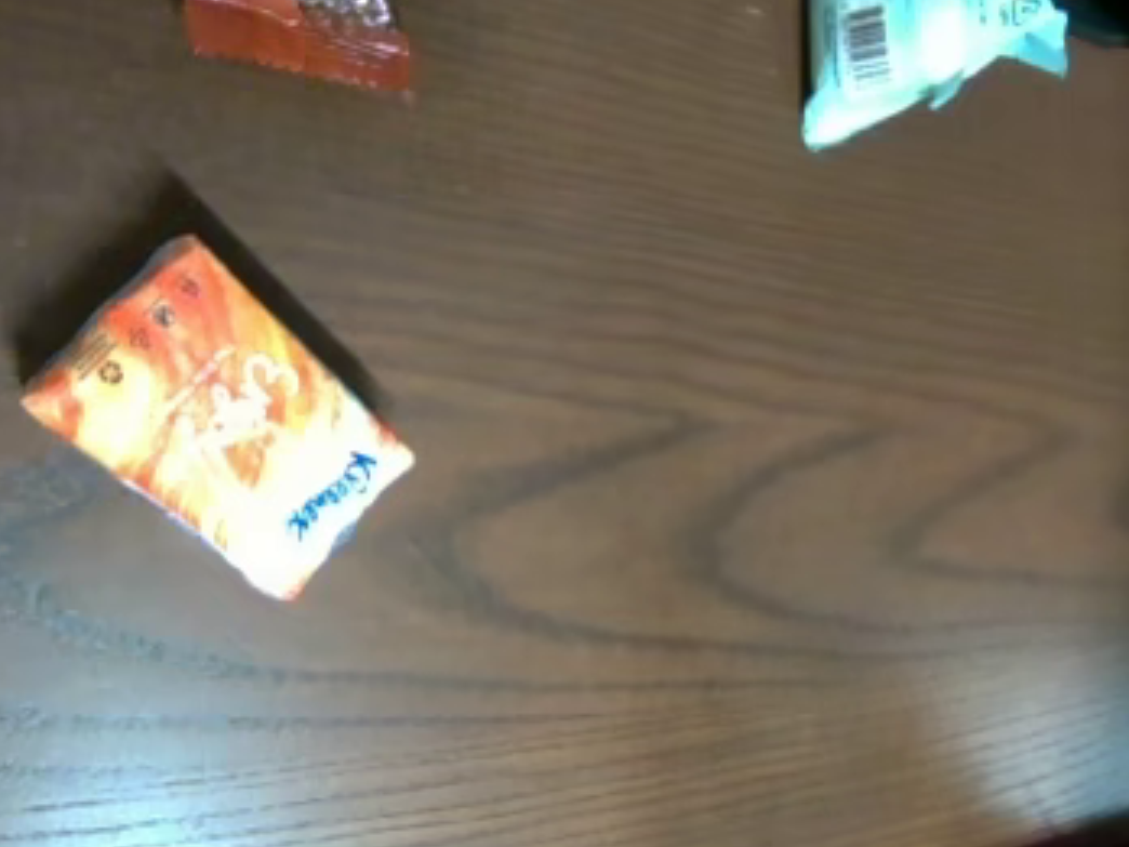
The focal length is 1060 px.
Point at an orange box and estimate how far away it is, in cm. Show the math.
Position in the image: (186, 391)
Edges: (98, 312), (340, 538)
Size in pixels = √((340 − 98)² + (538 − 312)²) = 331 px
Actual size ≈ 7.3 cm
Distance from the camera = focal length × actual size ÷ size in pixels = 1060 × 7.3 ÷ 331 = 23.4 cm
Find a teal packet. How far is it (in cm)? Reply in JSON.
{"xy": [900, 37], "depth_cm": 33.3}
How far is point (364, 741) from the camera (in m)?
0.308
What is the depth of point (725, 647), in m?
0.372
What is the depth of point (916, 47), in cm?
33.4
